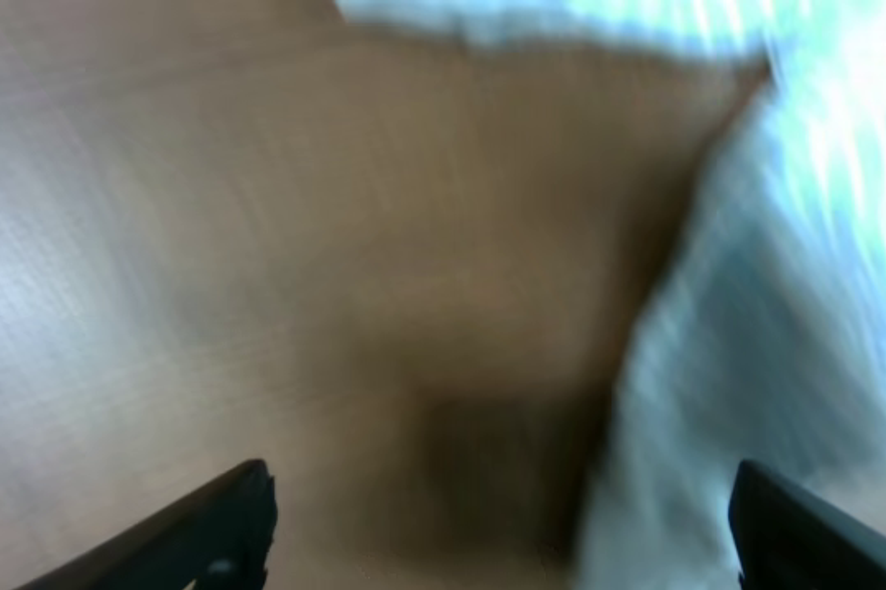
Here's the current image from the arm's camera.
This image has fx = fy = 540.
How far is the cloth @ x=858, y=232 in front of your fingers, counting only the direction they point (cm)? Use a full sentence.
Projected onto the approach axis, the distance from the fingertips to the cloth comes to 10.9 centimeters.
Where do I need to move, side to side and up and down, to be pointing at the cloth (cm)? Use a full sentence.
To point right at the cloth, I need to shift 12.6 centimeters right and 1.0 centimeters up.
